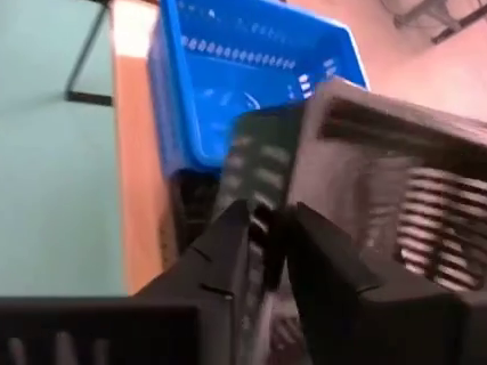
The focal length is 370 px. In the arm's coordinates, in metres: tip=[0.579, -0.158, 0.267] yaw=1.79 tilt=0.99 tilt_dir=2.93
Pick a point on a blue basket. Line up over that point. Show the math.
Blue basket: pixel (243, 53)
Where the gripper would land: (80, 312)
Offset right in the picture ~ 0.045 m
Offset up in the picture ~ 0.164 m
Picture right, in the arm's axes = (cos(yaw), sin(yaw)) = (cos(1.79), sin(1.79)) = (-0.217, 0.976)
Picture up, in the arm's axes = (-sin(yaw), cos(yaw)) = (-0.976, -0.217)
Move = offset right * picture right + offset up * picture up = 0.045 * (-0.217, 0.976) + 0.164 * (-0.976, -0.217) = (-0.170, 0.008) m
New position = tip + move = (0.579, -0.158) + (-0.170, 0.008) = (0.409, -0.150) m
Distance to move = sqrt((-0.170)**2 + 0.008**2) = 0.170 m
Lined up before moving (within 0.02 m)? 0.170 >= 0.02, so no
